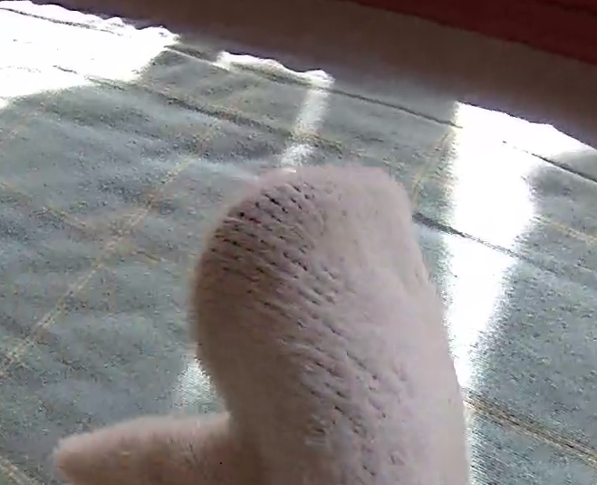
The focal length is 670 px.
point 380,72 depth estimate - 0.526 m
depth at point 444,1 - 0.575 m
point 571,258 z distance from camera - 0.382 m
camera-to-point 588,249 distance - 0.387 m
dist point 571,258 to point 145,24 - 0.438 m
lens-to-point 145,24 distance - 0.608 m
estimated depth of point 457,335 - 0.349 m
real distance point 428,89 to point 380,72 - 0.043 m
